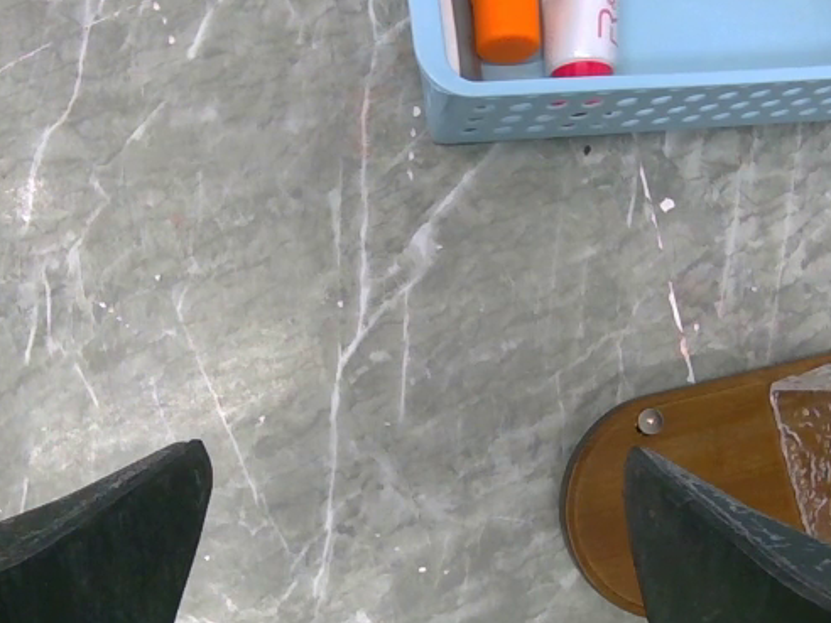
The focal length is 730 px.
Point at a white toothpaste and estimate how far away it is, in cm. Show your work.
Pixel: (590, 39)
Endpoints: (543, 22), (619, 22)
Size in the image = 619 - 543 = 76 px
Physical size ~ 3.3 cm
Depth = focal length * physical size / size in the image = 730 * 3.3 / 76 = 31.7 cm
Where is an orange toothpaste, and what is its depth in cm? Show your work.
Pixel: (495, 39)
Endpoints: (473, 17), (539, 12)
Size in the image = sqrt((539 - 473)**2 + (17 - 12)**2) = 66 px
Physical size ~ 2.9 cm
Depth = focal length * physical size / size in the image = 730 * 2.9 / 66 = 32.1 cm
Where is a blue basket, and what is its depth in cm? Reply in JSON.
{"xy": [804, 44], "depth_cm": 36.2}
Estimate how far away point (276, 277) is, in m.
0.32
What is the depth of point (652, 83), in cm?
26.5
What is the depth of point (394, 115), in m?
0.33
